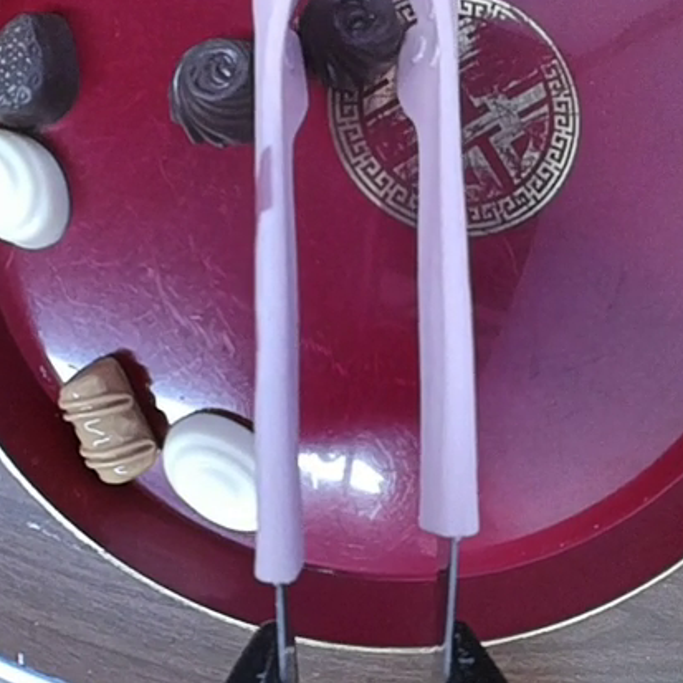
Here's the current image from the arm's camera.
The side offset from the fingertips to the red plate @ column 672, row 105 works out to 9.6 cm right.
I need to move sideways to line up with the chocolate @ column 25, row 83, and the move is 8.4 cm left.
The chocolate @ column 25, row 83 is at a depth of 11.3 cm.
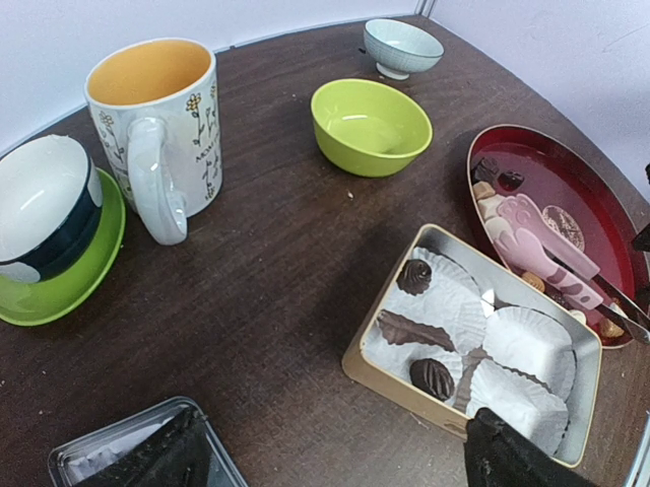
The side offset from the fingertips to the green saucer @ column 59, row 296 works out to 20.9 cm left.
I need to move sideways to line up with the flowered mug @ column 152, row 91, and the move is 13.6 cm left.
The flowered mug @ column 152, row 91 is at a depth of 20.8 cm.
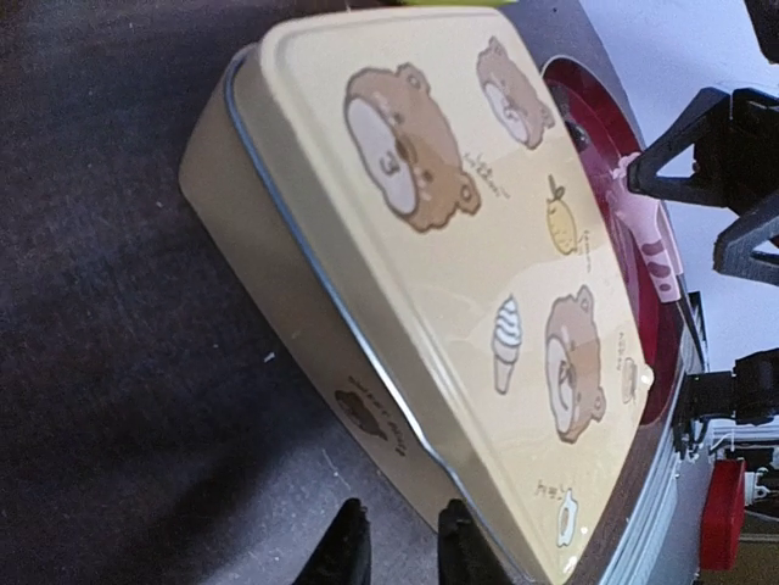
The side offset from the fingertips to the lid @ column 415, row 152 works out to 0.2 cm right.
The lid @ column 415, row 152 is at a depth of 8.4 cm.
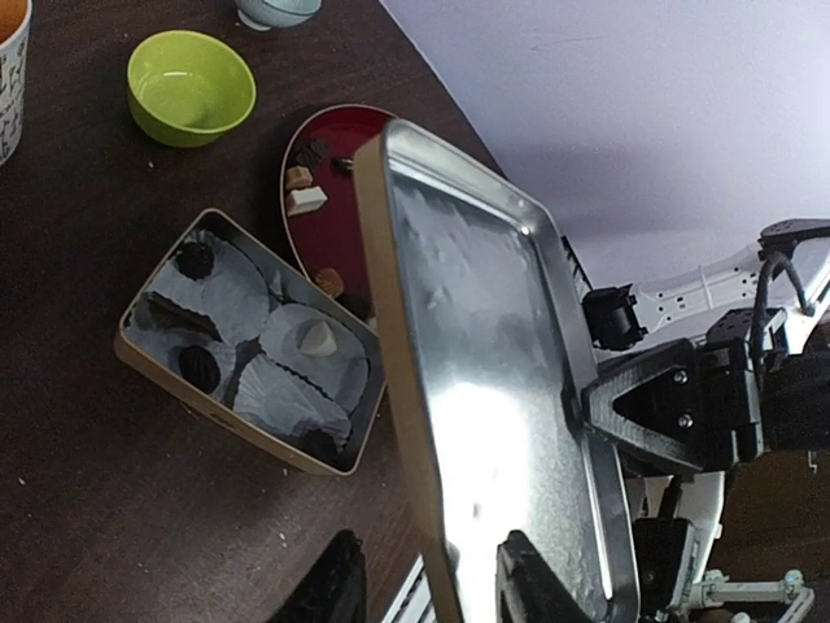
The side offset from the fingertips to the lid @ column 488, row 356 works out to 1.9 cm right.
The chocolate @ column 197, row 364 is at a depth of 27.3 cm.
